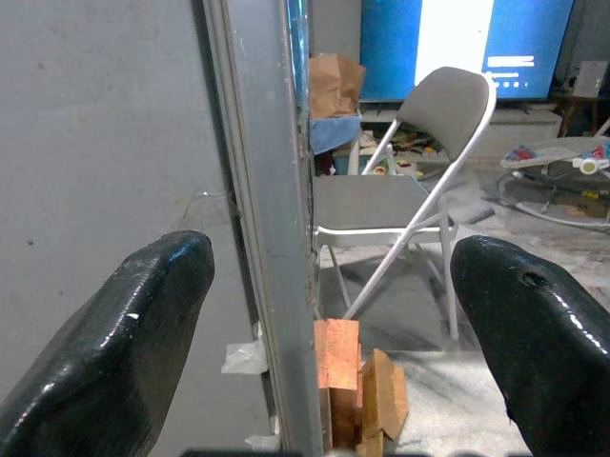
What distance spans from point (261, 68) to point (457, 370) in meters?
1.09

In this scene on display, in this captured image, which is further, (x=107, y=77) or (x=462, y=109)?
(x=462, y=109)

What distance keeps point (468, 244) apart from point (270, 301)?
183mm

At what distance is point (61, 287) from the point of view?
25.3 centimetres

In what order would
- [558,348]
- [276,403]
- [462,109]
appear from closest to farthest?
1. [558,348]
2. [276,403]
3. [462,109]

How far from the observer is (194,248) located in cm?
9.0

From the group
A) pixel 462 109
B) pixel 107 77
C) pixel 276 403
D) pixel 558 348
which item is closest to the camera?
pixel 558 348

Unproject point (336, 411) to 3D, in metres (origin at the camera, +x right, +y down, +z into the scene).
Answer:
(0.062, 0.399, 0.844)

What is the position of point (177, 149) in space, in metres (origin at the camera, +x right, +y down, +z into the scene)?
(-0.069, -0.042, 0.205)

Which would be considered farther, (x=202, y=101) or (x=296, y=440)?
(x=296, y=440)

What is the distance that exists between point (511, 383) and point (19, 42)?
0.23 metres

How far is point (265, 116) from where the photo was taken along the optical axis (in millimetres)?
198

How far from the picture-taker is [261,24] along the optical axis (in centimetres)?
17.7

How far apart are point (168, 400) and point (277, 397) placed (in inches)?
10.62

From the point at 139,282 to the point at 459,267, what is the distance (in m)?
0.07

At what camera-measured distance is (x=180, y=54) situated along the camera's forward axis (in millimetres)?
183

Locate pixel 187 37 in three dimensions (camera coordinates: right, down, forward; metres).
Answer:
(-0.056, -0.089, 0.180)

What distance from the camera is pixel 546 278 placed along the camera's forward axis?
0.07 m

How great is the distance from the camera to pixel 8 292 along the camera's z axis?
0.26 metres

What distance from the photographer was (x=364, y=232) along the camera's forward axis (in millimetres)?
937

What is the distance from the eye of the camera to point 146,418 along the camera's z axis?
0.07 meters

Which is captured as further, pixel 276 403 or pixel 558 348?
pixel 276 403

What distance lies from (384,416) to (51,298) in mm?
812
